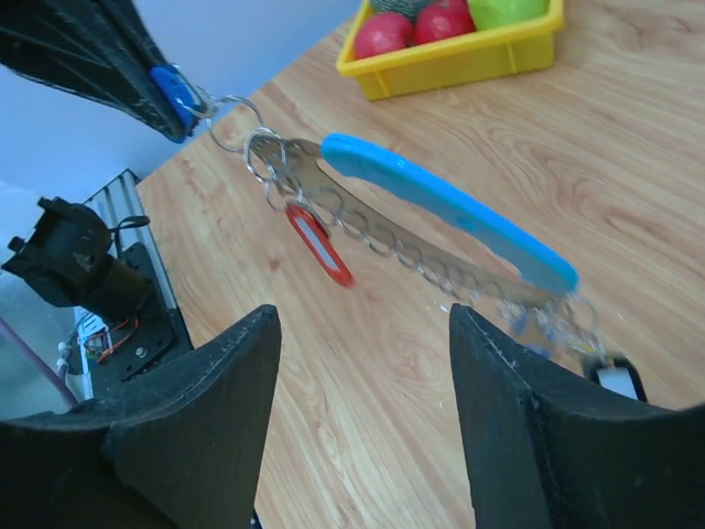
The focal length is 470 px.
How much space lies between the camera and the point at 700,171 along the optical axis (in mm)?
353

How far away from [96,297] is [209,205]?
183mm

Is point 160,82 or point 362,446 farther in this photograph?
point 362,446

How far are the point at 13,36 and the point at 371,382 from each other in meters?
0.304

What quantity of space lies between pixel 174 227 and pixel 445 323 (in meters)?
0.405

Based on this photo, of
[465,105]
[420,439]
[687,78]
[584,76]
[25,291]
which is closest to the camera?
[420,439]

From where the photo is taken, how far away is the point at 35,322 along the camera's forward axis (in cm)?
63.2

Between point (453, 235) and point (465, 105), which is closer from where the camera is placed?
point (453, 235)

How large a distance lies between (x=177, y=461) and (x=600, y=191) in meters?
0.397

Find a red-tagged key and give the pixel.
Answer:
[320, 245]

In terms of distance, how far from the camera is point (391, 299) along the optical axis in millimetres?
414

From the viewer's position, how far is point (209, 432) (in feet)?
0.283

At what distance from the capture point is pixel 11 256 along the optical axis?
16.66 inches

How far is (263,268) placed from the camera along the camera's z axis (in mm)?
506

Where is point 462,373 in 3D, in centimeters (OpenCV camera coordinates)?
(2.9, 2.9, 12.6)

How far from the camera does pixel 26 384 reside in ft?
1.845

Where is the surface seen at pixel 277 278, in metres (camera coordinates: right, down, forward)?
(-0.077, 0.014, 0.489)

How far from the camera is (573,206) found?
385mm
